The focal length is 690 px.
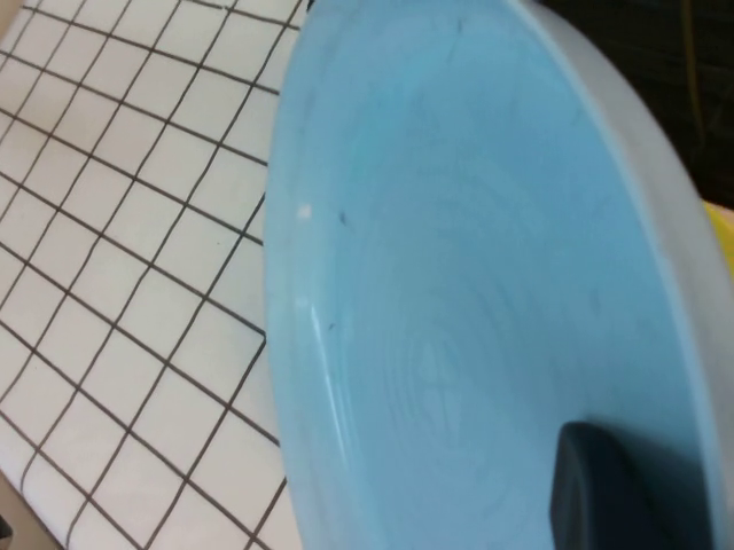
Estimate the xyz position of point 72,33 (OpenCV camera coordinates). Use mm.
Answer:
(-223, -195, 546)

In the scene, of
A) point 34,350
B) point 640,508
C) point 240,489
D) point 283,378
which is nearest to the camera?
point 640,508

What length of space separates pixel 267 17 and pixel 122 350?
0.232 meters

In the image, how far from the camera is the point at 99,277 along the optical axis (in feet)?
1.494

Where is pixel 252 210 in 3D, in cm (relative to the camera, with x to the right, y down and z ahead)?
(-6.3, -4.4, 41.3)

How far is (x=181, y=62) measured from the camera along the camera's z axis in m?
0.478

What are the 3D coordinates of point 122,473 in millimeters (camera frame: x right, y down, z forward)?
(-136, 110, 403)

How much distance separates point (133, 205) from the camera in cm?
45.9

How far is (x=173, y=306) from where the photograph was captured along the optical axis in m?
0.420

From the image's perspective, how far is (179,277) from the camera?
42.4cm

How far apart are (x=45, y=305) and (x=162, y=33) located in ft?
0.680

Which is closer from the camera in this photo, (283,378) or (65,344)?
(283,378)

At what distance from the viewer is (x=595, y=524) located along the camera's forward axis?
83 mm

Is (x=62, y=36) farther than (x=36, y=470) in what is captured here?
Yes

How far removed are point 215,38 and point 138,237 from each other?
0.476ft

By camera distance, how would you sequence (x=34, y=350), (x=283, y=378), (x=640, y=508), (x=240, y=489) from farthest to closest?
(x=34, y=350), (x=240, y=489), (x=283, y=378), (x=640, y=508)

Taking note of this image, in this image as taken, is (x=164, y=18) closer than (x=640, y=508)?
No

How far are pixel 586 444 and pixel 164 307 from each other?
0.353 metres

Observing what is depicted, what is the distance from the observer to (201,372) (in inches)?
15.61

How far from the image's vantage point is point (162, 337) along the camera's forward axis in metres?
0.417

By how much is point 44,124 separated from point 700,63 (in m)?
0.448

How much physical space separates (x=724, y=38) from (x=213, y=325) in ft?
0.962

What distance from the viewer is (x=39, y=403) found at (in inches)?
17.65
